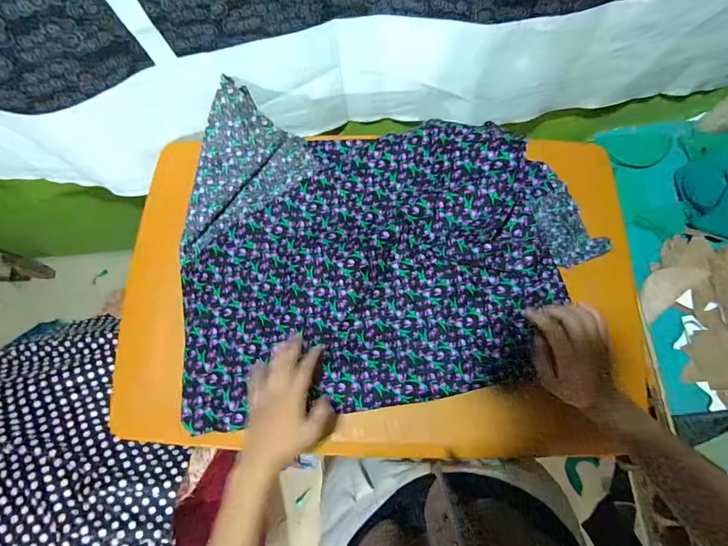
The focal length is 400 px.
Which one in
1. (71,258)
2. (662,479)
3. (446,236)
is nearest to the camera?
(662,479)

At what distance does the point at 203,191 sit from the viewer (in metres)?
0.60

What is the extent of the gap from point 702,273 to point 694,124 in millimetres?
301

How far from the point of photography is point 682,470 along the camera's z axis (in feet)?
1.25

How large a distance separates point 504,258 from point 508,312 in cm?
7.5

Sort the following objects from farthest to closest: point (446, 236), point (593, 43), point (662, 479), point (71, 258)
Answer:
1. point (71, 258)
2. point (593, 43)
3. point (446, 236)
4. point (662, 479)

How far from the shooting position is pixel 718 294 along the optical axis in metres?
0.65

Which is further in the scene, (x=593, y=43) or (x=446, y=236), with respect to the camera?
(x=593, y=43)

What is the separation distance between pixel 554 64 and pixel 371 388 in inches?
22.65

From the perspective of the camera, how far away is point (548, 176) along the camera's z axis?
615 mm

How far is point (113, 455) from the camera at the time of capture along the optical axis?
62.9 cm

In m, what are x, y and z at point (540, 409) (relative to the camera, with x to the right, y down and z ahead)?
(0.227, 0.176, 0.510)

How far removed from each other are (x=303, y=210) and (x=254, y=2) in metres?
0.27

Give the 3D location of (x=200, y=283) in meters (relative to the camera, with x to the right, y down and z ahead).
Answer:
(-0.233, 0.014, 0.563)

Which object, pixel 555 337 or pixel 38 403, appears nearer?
pixel 555 337

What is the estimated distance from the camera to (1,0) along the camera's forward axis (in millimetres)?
397

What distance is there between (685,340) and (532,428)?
0.34 meters

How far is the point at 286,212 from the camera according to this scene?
0.61 meters

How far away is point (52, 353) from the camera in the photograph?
30.18 inches

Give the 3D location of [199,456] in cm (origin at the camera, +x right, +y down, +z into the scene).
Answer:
(-27.8, 30.8, 66.6)

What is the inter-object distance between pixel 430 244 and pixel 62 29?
50.1cm

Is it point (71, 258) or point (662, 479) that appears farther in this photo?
point (71, 258)

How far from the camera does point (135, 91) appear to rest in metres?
0.72
